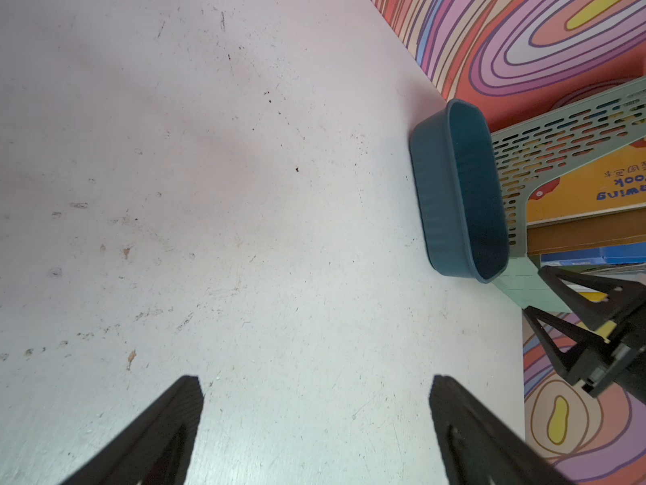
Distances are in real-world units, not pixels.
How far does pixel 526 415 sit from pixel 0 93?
3.111 ft

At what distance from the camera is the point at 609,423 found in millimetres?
569

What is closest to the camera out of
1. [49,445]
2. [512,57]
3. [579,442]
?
[49,445]

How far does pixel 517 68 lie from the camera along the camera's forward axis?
482 mm

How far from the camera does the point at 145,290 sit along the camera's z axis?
17.5 centimetres

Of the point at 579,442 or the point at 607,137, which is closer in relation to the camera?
the point at 607,137

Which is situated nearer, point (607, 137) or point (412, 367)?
point (412, 367)

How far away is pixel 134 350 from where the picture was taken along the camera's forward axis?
0.552 feet

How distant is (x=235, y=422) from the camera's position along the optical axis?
205 millimetres

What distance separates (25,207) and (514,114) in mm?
729

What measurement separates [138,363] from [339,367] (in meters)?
0.18

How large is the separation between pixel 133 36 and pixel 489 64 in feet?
1.79

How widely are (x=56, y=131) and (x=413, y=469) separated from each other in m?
0.46

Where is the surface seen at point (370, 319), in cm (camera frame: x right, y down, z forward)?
(5.4, 8.3, 31.6)

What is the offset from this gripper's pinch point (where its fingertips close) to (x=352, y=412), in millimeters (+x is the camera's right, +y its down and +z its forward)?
(33, 114, 186)

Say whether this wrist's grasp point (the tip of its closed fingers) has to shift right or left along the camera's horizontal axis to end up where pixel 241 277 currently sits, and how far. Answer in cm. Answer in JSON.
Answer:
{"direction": "left", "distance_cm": 6.3}

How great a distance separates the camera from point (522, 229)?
1.499 feet

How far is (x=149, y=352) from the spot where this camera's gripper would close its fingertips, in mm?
136

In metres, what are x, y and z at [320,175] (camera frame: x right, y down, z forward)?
(-0.003, -0.067, 0.289)

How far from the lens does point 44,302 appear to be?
0.14 m

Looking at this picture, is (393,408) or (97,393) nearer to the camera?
(97,393)

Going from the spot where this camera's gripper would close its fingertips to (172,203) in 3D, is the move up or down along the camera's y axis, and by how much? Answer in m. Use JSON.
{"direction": "up", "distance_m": 0.076}

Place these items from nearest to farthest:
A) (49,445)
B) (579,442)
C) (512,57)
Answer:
(49,445) → (512,57) → (579,442)

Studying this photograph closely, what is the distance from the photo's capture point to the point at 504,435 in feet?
0.22

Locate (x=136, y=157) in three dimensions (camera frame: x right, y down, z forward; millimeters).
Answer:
(-127, -55, 179)

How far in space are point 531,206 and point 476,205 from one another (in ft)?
0.26

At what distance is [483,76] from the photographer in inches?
19.84
